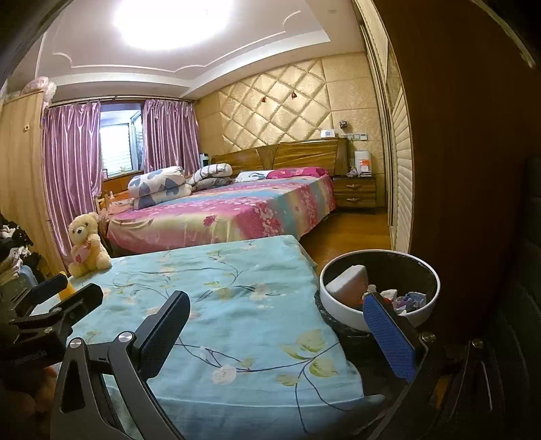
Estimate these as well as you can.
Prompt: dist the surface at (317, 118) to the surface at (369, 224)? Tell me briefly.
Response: Straight line: 1.48 m.

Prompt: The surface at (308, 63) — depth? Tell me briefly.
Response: Roughly 2.05 m from the viewpoint.

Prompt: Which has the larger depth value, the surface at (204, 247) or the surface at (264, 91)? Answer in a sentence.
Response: The surface at (264, 91), it's more distant.

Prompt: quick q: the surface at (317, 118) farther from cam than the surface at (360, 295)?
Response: Yes

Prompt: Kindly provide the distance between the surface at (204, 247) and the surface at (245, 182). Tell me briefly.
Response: Just about 1.57 m.

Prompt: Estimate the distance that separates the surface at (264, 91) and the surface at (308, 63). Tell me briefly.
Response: Just about 0.76 m.

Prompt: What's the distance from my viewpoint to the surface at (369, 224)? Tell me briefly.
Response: Looks like 1.87 m.

